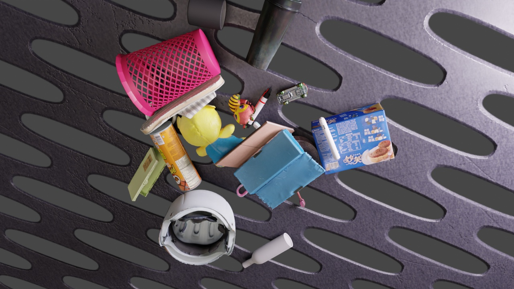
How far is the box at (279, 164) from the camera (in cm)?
108.0
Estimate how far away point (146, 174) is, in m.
1.157
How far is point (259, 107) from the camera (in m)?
1.075
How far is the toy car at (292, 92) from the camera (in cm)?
105.0
